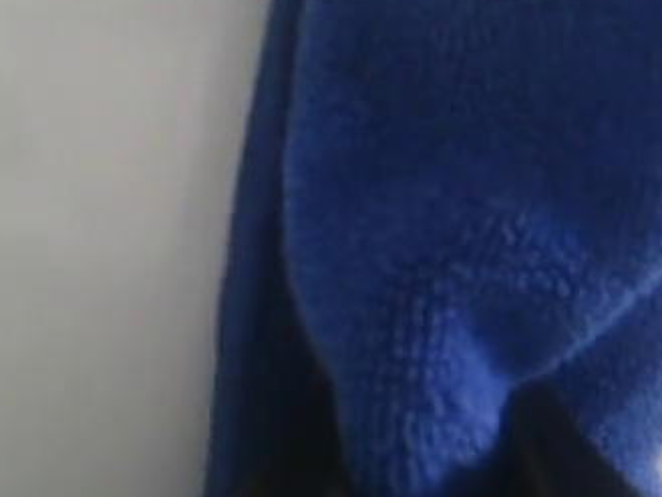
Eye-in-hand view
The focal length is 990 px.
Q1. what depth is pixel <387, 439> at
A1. 10 cm

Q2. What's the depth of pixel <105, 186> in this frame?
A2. 12 cm

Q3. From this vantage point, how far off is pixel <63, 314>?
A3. 12 cm

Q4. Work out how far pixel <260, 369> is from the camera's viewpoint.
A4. 12 cm

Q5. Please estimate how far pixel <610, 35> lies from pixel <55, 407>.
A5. 8 cm

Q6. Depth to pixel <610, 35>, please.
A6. 10 cm

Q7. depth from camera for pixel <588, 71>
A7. 11 cm

